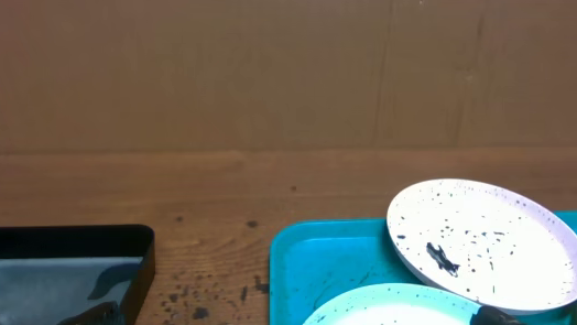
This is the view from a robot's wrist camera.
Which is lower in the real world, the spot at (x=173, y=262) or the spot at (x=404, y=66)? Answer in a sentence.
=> The one that's lower is the spot at (x=173, y=262).
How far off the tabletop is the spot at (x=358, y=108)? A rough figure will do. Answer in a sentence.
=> Relative to the tabletop, the height of the spot at (x=358, y=108) is 3 inches.
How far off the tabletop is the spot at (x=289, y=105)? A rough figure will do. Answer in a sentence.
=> Relative to the tabletop, the height of the spot at (x=289, y=105) is 3 inches.
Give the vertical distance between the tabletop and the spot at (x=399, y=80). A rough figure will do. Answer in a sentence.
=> Measured up from the tabletop, the spot at (x=399, y=80) is at 4 inches.
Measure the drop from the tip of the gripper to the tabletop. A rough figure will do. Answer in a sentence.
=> The fingertips are 7 inches off the tabletop.
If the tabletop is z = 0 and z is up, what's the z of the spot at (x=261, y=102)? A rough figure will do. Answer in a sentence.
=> The spot at (x=261, y=102) is 3 inches above the tabletop.
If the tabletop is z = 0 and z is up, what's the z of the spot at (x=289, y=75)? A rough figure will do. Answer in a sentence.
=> Measured up from the tabletop, the spot at (x=289, y=75) is at 5 inches.
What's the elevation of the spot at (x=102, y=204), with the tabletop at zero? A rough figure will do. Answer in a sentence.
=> Measured up from the tabletop, the spot at (x=102, y=204) is at 0 inches.
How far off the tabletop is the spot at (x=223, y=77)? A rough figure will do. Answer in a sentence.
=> The spot at (x=223, y=77) is 5 inches above the tabletop.
